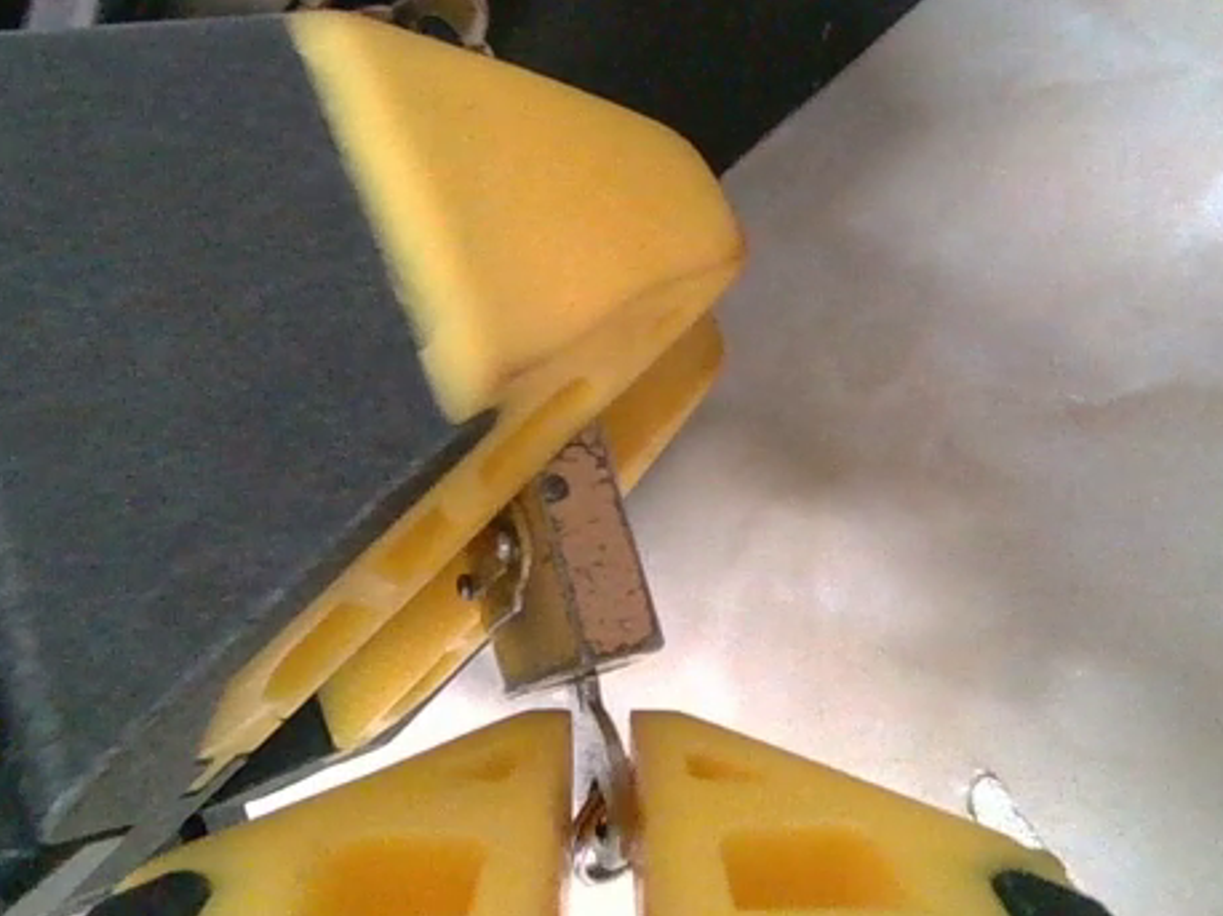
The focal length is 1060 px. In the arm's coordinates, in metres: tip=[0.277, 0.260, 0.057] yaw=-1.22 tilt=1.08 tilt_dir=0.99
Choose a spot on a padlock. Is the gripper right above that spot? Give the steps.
Padlock: pixel (575, 575)
Where the gripper would land: (603, 763)
Gap right in the image ≈ 0.002 m
Gap up in the image ≈ 0.015 m
Image right, in the arm's axes = (cos(yaw), sin(yaw)) = (cos(-1.22), sin(-1.22)) = (0.344, -0.939)
Image up, in the arm's axes = (-sin(yaw), cos(yaw)) = (0.939, 0.344)
Move = gap right × image right + gap up × image up = 0.002 × (0.344, -0.939) + 0.015 × (0.939, 0.344) = (0.015, 0.003) m
Goal = tip + move = (0.277, 0.260) + (0.015, 0.003) = (0.292, 0.263) m
Length of the move = √(0.015² + 0.003²) = 0.015 m
Lined up (within 0.02 m)? 0.015 < 0.02, so yes
